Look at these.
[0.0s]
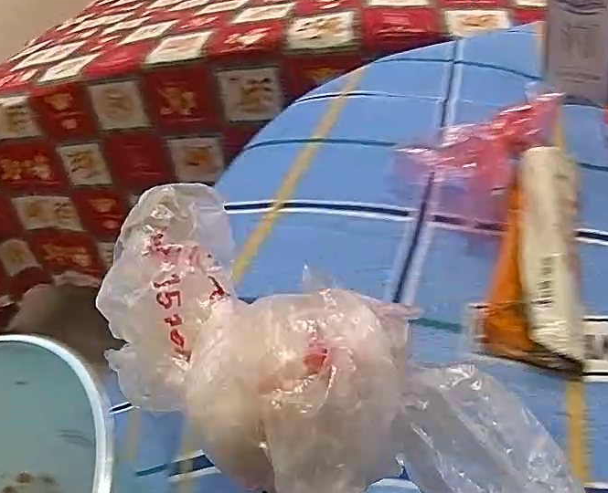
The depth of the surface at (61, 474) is 34.8 cm.
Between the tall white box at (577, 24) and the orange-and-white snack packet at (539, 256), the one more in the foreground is the orange-and-white snack packet.
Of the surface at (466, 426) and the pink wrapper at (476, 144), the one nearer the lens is the surface at (466, 426).
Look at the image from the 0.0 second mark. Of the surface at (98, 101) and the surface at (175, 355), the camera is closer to the surface at (175, 355).
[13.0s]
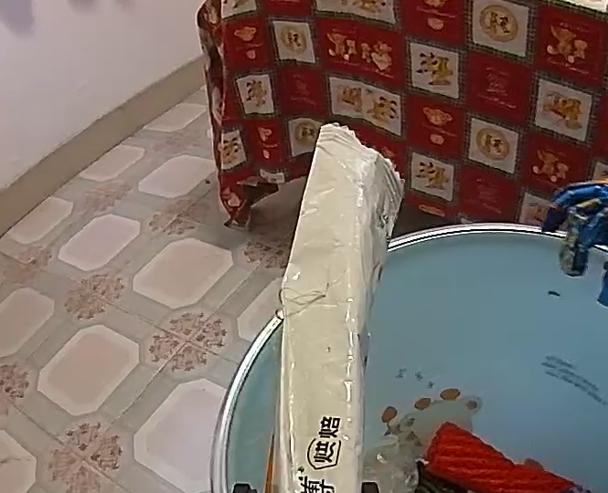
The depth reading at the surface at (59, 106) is 153.8 cm.
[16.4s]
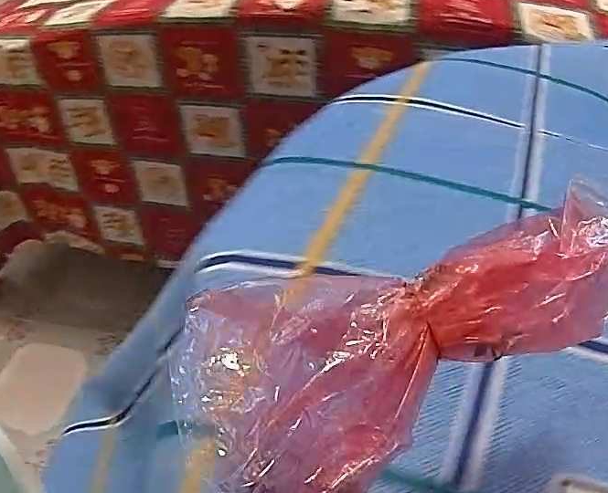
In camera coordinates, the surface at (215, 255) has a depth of 24.5 cm.
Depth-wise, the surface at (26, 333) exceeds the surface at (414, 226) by 79.5 cm.
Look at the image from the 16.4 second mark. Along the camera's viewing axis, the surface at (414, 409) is 10.8 cm out.
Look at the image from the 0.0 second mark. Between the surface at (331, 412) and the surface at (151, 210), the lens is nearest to the surface at (331, 412).
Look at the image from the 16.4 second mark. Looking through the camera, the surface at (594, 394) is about 18.0 cm away.
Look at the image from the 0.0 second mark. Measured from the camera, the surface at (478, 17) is 62.9 cm away.
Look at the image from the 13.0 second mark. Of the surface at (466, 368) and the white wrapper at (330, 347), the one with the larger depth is the surface at (466, 368).
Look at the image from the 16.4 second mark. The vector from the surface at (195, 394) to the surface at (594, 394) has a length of 14.8 cm.
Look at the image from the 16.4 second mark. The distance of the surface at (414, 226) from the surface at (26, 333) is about 101.6 cm.
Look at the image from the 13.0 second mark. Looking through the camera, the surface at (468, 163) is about 85.2 cm away.
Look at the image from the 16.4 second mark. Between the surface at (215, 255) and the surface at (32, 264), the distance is 111.7 cm.
